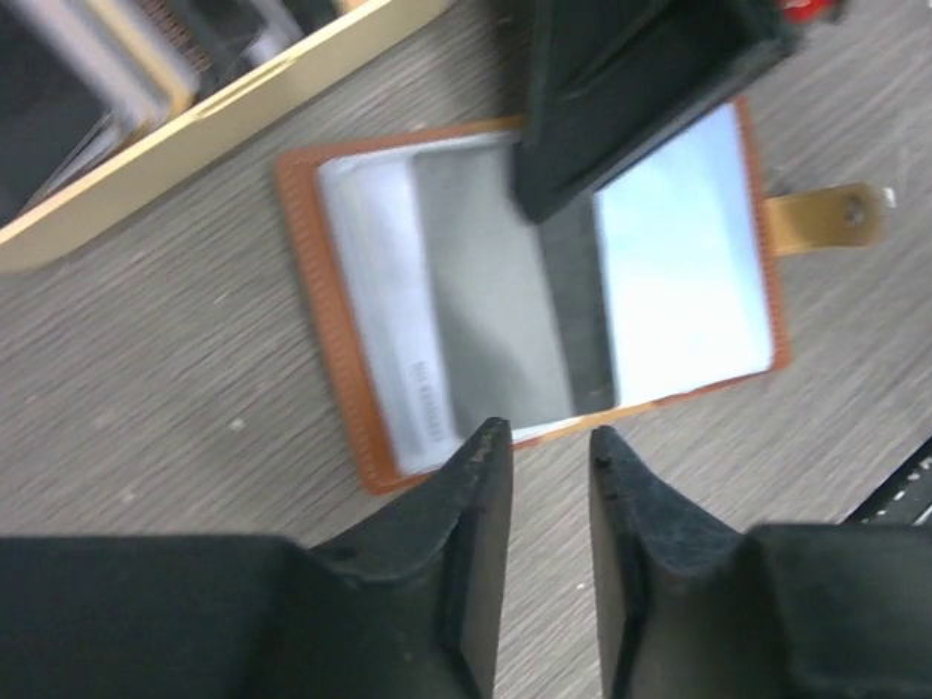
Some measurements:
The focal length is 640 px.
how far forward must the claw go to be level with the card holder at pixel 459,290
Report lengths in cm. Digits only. 6.6
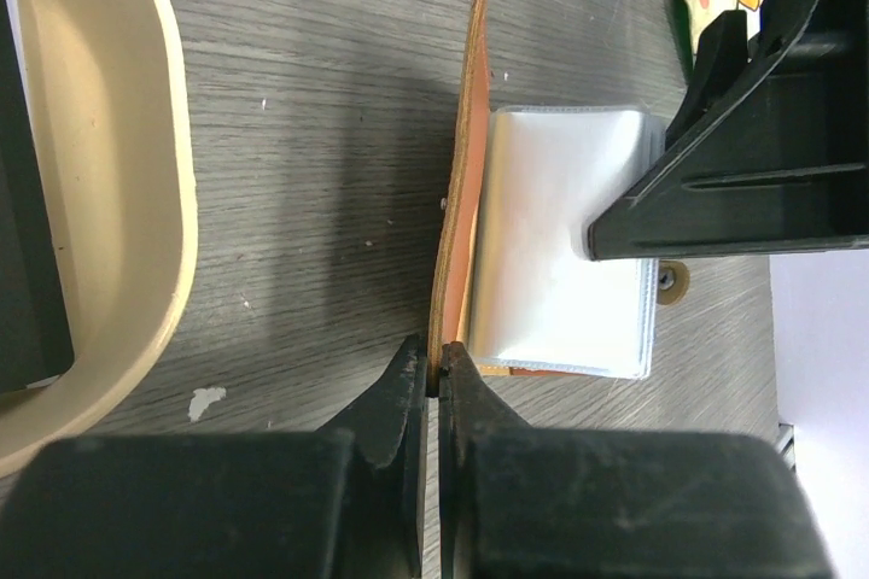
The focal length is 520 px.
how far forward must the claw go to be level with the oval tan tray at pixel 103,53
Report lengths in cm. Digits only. 2.4
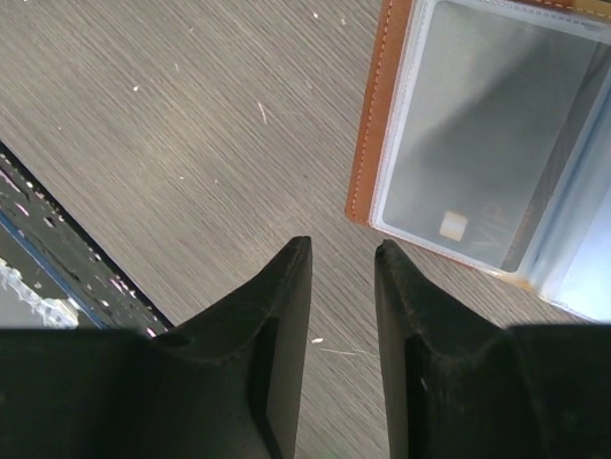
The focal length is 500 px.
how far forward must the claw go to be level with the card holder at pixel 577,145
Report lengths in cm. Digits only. 2.6
